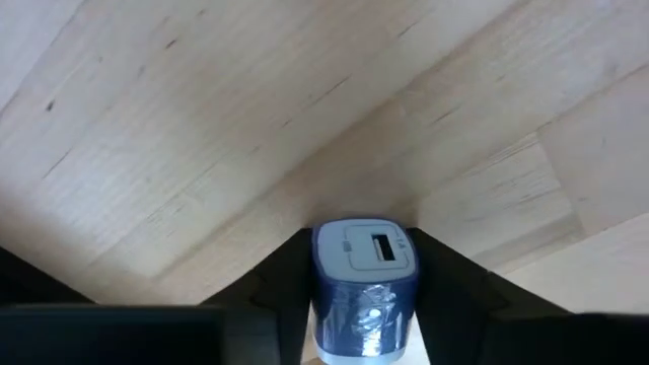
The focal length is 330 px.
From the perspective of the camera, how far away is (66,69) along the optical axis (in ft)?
0.262

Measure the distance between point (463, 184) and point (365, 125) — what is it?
0.035m

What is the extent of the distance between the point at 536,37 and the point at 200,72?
0.079 metres

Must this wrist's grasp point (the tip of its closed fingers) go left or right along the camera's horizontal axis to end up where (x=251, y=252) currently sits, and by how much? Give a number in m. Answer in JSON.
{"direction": "left", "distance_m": 0.036}

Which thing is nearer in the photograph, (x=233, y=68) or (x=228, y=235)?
(x=233, y=68)

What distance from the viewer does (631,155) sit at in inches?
3.50

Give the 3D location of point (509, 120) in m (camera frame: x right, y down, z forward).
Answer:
(0.047, -0.017, 0.084)

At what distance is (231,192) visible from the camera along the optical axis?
0.098 m

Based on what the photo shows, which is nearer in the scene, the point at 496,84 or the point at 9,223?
the point at 496,84

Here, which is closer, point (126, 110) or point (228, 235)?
point (126, 110)

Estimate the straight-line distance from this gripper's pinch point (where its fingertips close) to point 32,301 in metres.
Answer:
0.117

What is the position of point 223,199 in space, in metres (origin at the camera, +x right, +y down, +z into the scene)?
(-0.032, 0.004, 0.100)

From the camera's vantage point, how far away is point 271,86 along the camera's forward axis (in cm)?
8.1

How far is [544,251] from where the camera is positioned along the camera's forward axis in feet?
0.355

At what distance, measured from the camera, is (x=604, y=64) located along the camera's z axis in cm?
7.7

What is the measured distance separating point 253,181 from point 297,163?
0.015 m

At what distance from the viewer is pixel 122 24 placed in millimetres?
74

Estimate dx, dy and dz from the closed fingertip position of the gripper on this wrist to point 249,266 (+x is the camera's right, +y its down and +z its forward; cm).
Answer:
(-3.7, 0.9, 0.5)

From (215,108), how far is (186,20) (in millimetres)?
21

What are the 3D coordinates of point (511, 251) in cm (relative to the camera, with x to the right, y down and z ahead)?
(6.1, 2.2, 10.9)

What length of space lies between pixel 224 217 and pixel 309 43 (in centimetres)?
5.8

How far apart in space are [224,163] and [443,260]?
0.210 feet

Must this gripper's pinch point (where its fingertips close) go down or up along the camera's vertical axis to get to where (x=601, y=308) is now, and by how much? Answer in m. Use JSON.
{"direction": "down", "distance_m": 0.027}

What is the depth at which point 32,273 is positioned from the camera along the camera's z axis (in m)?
0.117

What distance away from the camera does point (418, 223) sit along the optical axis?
0.103 metres
